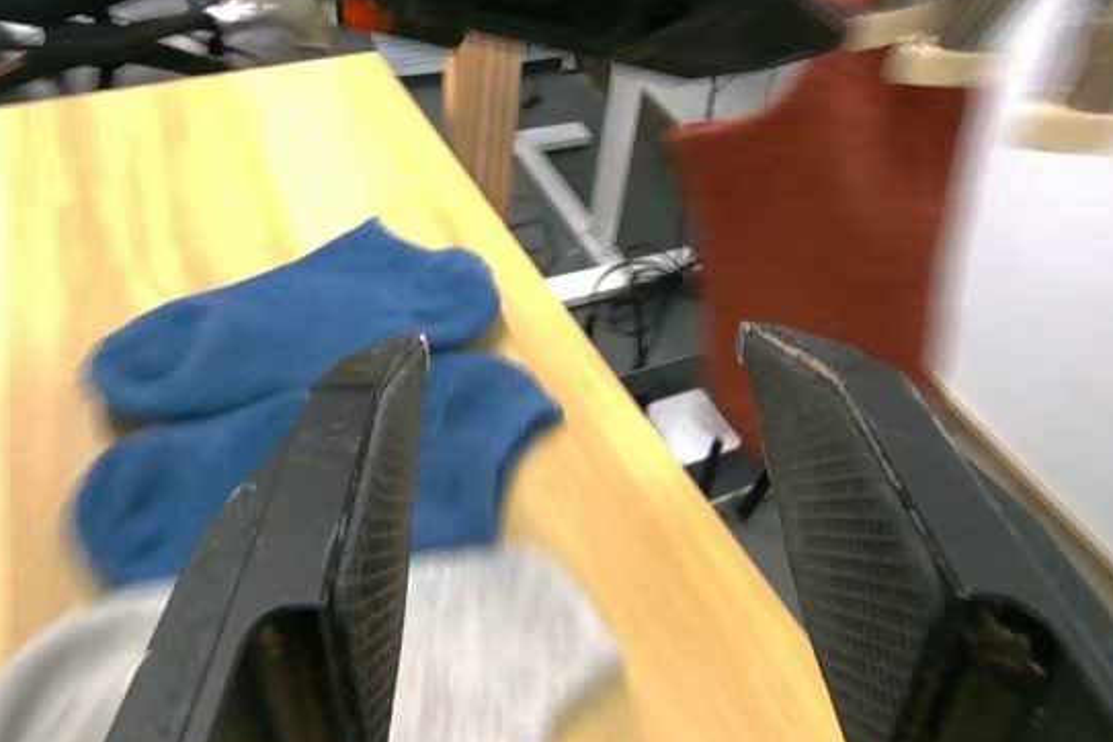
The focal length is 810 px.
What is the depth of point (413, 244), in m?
0.421
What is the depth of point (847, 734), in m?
0.074
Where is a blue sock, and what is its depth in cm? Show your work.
Pixel: (234, 345)
Edge pixels: (90, 374), (485, 264)
Span in pixels = √((485 - 90)² + (374 - 264)²) = 410 px
Real span ≈ 18.7 cm
Depth = focal length · real span / span in pixels = 810 · 18.7 / 410 = 36.9 cm
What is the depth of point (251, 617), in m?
0.058
